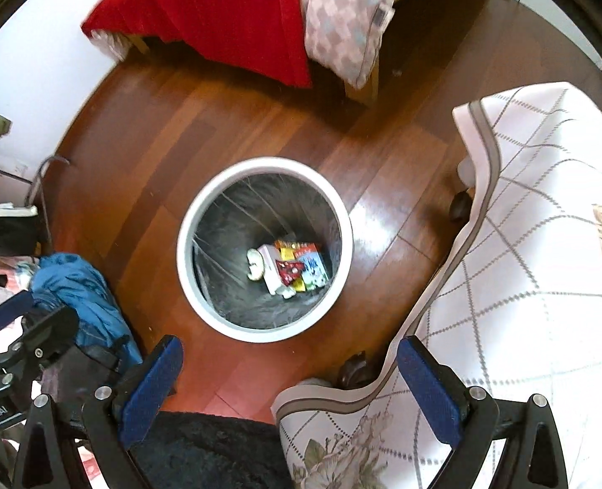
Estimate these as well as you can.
| depth reading for the spot at x=214, y=66 | 78.8 cm |
| depth reading for the spot at x=296, y=323 | 30.0 cm |
| depth reading for the spot at x=333, y=427 | 23.3 cm |
| depth reading for the spot at x=271, y=288 | 51.1 cm |
| depth reading for the spot at x=329, y=431 | 22.6 cm |
